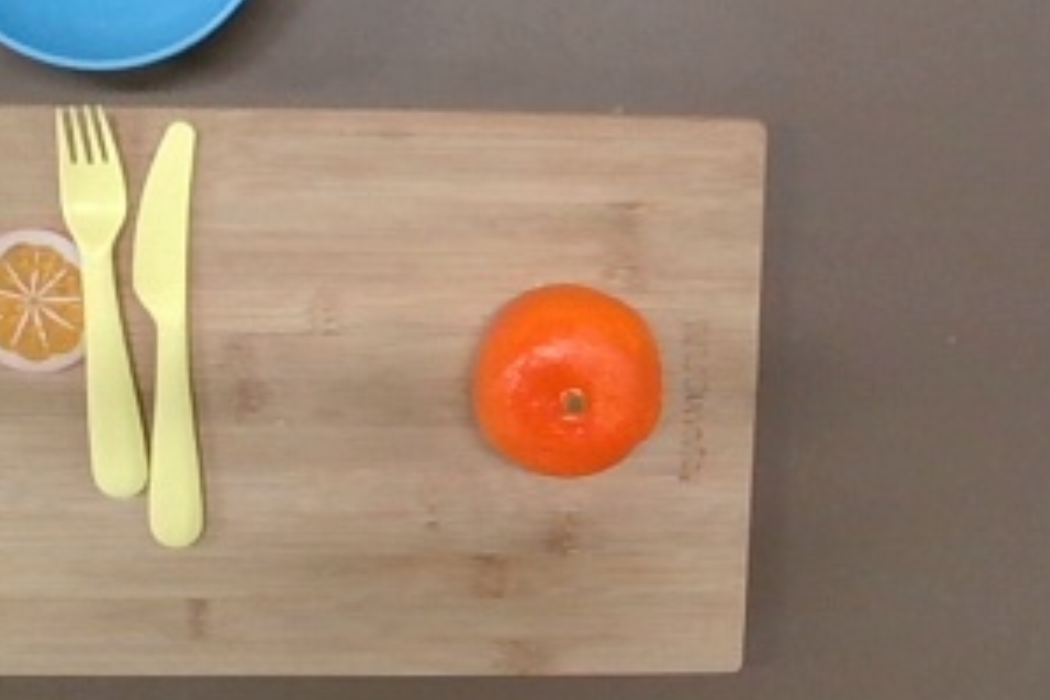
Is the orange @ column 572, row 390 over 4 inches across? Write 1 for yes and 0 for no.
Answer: 0
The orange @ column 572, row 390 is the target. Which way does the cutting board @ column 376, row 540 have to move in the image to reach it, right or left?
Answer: right
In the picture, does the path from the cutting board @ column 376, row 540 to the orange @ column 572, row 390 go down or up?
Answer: up
